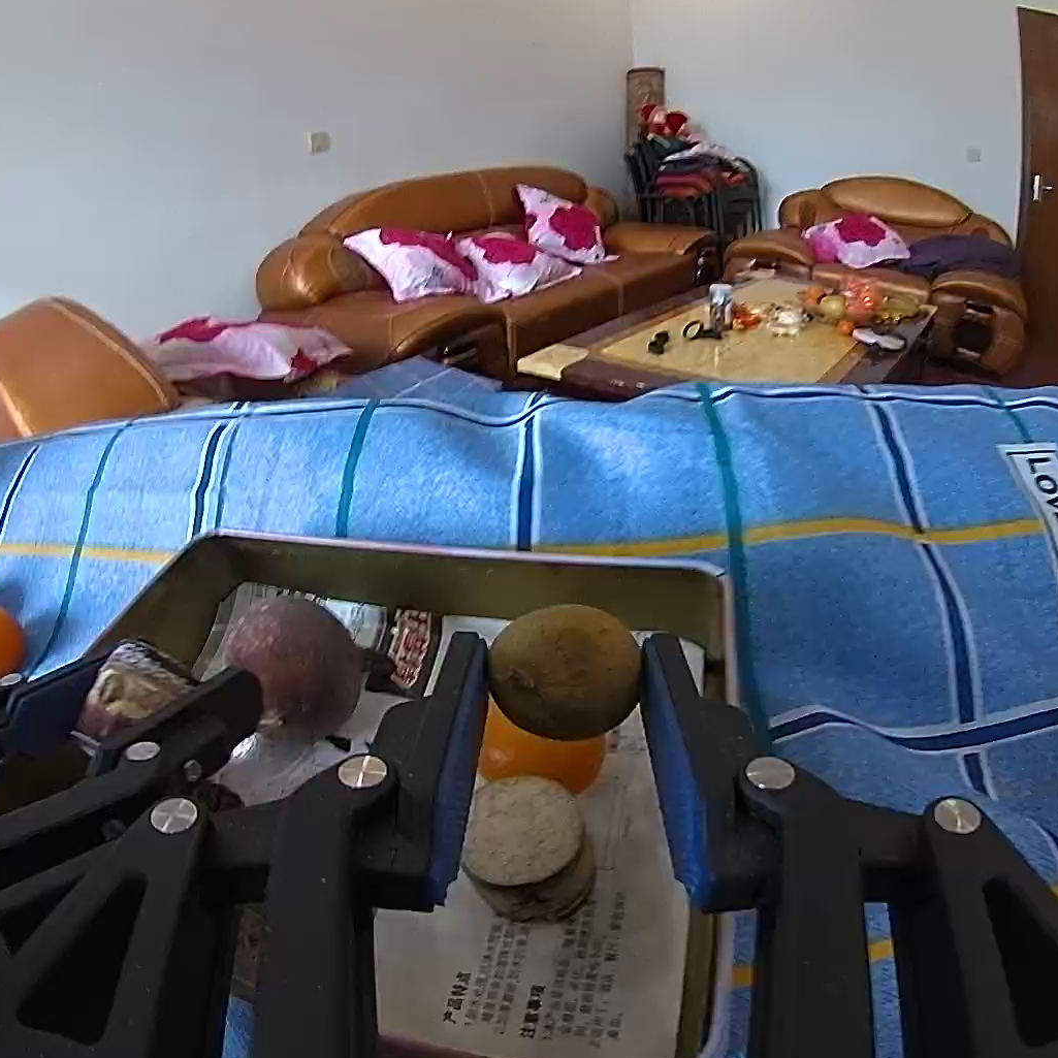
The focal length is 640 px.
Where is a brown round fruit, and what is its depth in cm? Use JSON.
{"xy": [565, 668], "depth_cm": 10.7}
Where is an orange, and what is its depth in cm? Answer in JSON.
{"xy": [513, 751], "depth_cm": 15.8}
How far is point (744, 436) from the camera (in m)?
0.239
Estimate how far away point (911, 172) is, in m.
2.995
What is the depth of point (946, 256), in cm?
250.9
